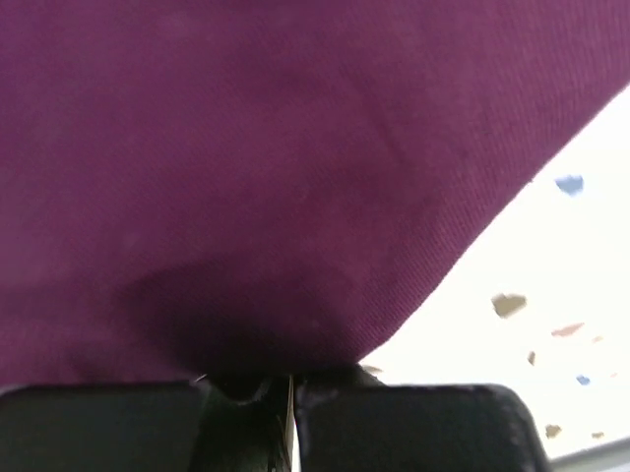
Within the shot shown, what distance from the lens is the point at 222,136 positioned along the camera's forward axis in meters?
0.109

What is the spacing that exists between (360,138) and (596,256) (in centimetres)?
13.0

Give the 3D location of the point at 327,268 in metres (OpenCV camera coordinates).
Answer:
(0.002, 0.009, 0.113)

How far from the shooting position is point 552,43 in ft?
0.380

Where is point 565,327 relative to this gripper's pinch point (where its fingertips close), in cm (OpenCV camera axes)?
(13.0, 2.0, 4.2)

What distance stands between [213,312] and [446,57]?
10.3 centimetres

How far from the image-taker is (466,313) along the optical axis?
173mm

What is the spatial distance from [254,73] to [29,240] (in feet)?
0.272

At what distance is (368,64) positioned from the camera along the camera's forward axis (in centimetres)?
10.9

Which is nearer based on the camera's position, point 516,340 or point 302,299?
point 302,299

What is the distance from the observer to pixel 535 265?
0.546 ft

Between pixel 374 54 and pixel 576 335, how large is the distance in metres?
0.177

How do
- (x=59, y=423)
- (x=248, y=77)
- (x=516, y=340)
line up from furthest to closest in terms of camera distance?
1. (x=516, y=340)
2. (x=248, y=77)
3. (x=59, y=423)

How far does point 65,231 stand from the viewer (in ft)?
0.370

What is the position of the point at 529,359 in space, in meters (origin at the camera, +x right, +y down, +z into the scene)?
(0.107, 0.062, 0.197)

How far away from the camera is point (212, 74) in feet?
0.343

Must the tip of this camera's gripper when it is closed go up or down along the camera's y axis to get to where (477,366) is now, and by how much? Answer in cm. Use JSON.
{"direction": "down", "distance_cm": 4.0}

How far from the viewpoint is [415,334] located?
0.173m

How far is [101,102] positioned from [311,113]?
5.9 cm

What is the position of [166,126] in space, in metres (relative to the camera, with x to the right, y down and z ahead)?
(-0.044, -0.032, 0.108)

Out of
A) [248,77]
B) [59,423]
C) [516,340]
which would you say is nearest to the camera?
[59,423]

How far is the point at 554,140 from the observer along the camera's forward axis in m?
0.131

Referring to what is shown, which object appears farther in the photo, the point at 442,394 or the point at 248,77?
the point at 248,77

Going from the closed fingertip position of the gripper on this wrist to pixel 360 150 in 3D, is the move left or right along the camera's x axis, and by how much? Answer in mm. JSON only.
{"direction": "right", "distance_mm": 20}

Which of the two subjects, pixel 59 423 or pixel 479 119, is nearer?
pixel 59 423

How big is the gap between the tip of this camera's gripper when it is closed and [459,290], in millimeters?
70
